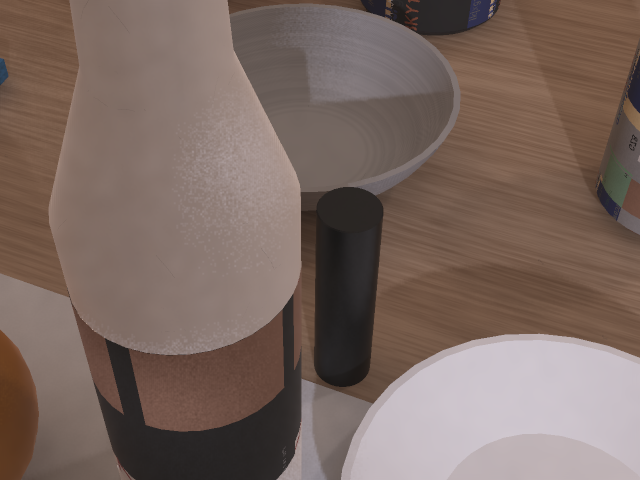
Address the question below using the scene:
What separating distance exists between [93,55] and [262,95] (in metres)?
0.29

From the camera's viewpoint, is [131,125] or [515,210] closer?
[131,125]

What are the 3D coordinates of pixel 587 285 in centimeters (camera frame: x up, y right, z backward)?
(-1.9, 11.4, -38.4)

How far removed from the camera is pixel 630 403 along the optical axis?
0.33 meters

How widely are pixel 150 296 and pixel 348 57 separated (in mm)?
291

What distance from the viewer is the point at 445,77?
0.42 m

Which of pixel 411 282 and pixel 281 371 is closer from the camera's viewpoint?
pixel 281 371

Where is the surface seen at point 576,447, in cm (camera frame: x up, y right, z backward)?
(-7.4, 9.2, -32.3)

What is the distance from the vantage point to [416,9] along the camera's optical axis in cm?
50.4

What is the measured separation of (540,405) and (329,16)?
231mm

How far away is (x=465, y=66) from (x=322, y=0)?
0.340 ft

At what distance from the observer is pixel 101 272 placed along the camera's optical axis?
0.20m

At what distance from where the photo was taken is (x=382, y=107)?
452 mm

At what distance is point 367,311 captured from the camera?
31.8 centimetres

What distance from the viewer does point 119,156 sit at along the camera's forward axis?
183 millimetres

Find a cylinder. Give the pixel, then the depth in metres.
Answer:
(346, 283), 0.303 metres

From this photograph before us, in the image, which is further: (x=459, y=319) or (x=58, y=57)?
(x=58, y=57)

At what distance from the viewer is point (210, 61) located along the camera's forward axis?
0.582ft
